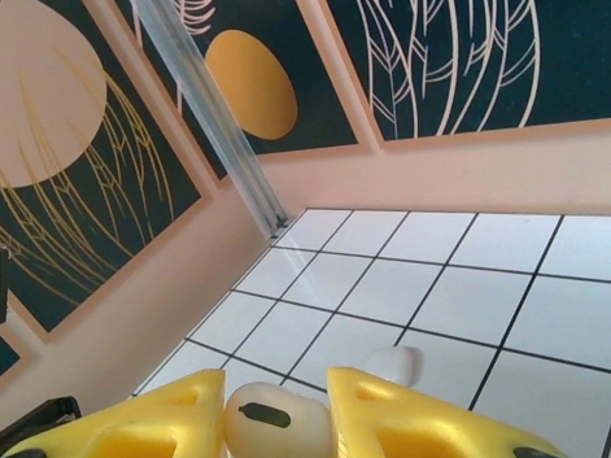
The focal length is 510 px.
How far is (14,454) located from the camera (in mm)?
62

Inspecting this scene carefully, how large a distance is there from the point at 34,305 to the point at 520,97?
0.630 metres

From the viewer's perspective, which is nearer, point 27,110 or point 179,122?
point 27,110

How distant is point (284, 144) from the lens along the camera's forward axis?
80.3 centimetres

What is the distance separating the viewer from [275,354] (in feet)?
1.999

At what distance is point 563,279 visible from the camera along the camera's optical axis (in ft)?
1.710

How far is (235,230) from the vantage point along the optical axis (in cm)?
87.8

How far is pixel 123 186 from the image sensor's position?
72.8 cm

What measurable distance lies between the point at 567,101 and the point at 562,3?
0.098 metres

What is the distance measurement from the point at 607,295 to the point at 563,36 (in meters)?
0.240

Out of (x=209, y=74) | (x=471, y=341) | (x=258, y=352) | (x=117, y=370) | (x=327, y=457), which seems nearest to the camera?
(x=327, y=457)

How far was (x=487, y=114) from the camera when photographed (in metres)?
0.577

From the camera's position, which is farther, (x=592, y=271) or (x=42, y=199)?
(x=42, y=199)

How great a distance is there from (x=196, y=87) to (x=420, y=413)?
2.563 ft

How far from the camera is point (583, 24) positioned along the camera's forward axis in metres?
0.467

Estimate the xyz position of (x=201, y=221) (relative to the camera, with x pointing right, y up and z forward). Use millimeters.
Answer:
(-170, 13, 827)

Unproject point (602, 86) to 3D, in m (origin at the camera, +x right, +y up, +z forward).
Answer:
(0.277, 0.134, 0.493)

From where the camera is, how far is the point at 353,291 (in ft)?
2.118

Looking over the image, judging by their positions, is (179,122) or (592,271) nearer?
(592,271)

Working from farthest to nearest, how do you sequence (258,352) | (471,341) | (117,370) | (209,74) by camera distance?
(209,74), (117,370), (258,352), (471,341)

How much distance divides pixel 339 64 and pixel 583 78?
27.3cm

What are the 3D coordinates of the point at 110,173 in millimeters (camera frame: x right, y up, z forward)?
(-279, 80, 713)

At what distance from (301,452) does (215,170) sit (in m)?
0.784
